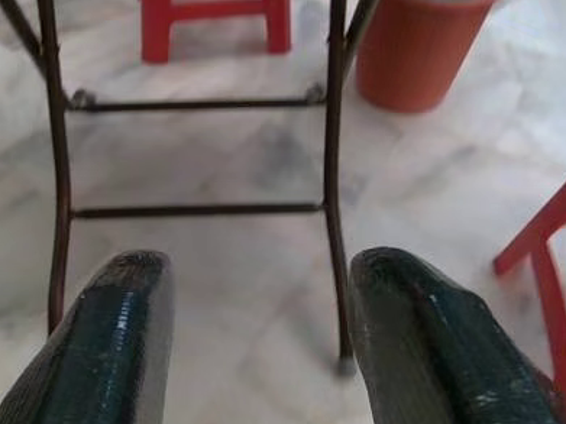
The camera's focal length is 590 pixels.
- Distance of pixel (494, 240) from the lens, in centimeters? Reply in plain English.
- In camera coordinates, pixel (494, 240) has a depth of 99.1 cm.
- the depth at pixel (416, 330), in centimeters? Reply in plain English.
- Along the camera's viewing axis, pixel (416, 330) is 7.4 cm out.
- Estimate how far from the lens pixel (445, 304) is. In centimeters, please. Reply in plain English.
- Measured from the camera, pixel (445, 304) is 7.7 cm away.
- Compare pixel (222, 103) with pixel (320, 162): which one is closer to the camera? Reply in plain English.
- From the camera's viewpoint, the closer of pixel (222, 103) and pixel (320, 162) is pixel (222, 103).
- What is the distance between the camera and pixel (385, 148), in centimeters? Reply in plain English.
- The camera is separated from pixel (385, 148) by 111.9 cm.
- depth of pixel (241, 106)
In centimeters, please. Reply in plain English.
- From the viewpoint of this photo, pixel (241, 106) is 90.8 cm away.
